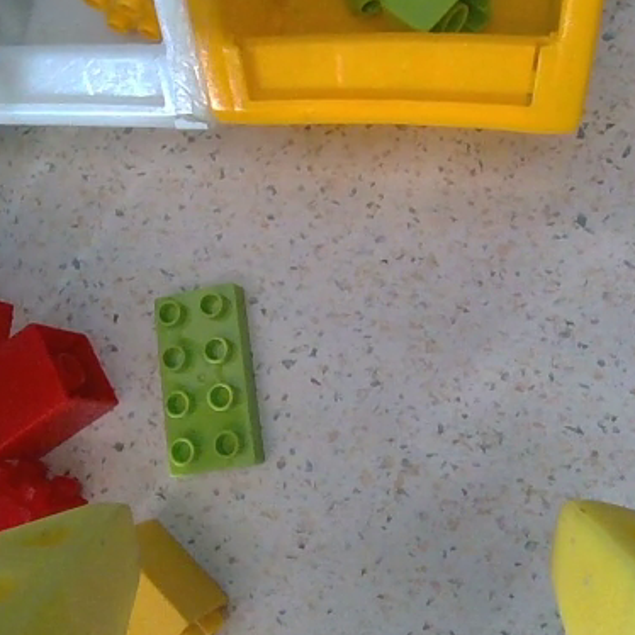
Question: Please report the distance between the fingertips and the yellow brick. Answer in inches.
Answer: Around 5.1 inches to the yellow brick.

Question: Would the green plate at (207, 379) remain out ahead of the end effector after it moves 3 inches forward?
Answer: yes

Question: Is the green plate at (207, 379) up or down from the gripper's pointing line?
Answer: The gripper should go down.

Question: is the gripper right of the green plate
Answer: yes

